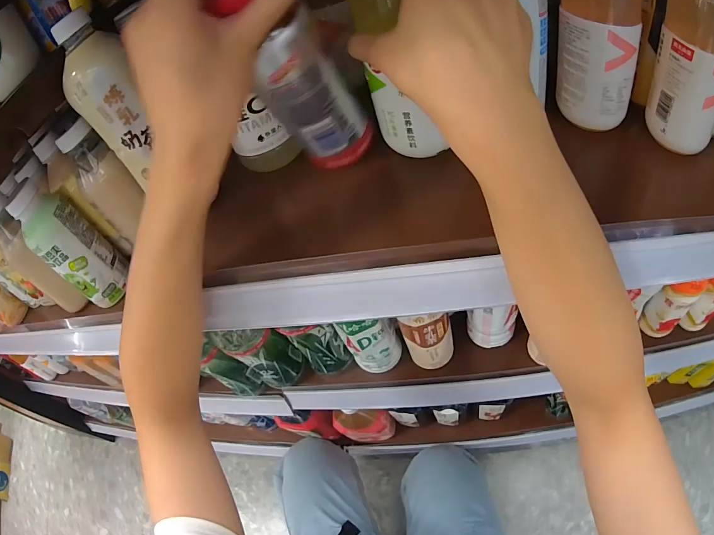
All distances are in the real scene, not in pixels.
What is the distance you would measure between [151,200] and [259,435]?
0.84m

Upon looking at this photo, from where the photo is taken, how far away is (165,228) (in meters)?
0.19

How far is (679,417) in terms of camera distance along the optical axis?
732mm

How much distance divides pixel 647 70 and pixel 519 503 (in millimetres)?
927

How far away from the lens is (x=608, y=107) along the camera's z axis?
0.795 feet

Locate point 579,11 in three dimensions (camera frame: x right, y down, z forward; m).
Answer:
(0.158, -0.189, 0.203)

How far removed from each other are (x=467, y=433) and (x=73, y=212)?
81.2cm

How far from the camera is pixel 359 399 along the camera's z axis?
57.8 cm

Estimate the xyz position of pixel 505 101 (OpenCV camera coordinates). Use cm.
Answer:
(6.1, -7.0, 14.4)

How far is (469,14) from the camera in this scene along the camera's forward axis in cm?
14.3

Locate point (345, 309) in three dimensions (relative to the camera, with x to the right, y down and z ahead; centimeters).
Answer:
(-0.8, 2.9, 27.4)

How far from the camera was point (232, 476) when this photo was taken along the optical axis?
0.97 metres

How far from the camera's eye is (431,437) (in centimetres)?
77.8

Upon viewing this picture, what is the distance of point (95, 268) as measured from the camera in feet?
1.13

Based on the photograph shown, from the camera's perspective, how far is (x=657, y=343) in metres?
0.46
